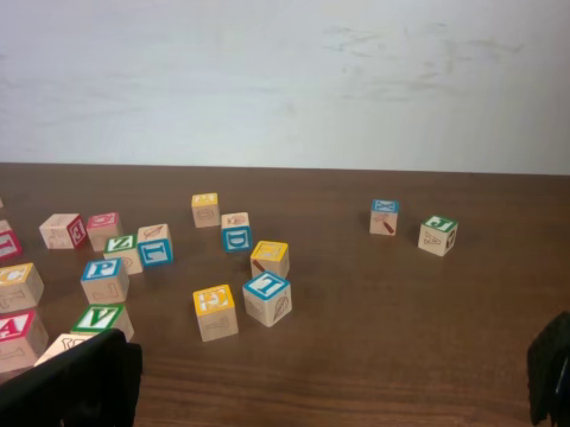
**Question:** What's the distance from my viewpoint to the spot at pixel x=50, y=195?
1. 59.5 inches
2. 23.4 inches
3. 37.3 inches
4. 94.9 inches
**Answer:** 2. 23.4 inches

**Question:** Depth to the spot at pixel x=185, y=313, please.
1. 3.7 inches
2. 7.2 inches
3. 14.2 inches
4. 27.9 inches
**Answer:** 3. 14.2 inches

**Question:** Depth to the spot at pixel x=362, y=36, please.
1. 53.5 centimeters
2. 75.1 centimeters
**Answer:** 1. 53.5 centimeters

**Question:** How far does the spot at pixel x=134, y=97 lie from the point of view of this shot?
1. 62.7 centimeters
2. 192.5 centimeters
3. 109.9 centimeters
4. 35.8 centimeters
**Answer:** 1. 62.7 centimeters

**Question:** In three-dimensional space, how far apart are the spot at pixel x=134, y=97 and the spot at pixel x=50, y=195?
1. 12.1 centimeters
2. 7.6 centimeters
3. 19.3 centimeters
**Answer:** 3. 19.3 centimeters

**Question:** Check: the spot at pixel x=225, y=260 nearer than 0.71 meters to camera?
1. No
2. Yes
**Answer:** 2. Yes

